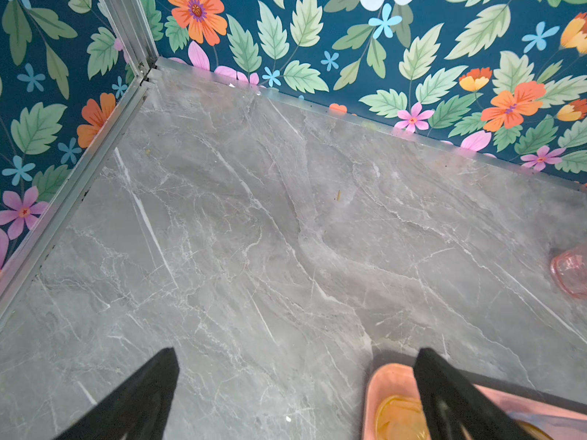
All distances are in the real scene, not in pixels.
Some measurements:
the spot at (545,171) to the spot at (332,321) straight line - 0.506m.
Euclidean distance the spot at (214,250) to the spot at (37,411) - 0.206m.
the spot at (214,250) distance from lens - 0.308m.
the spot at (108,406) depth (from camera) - 0.069m.
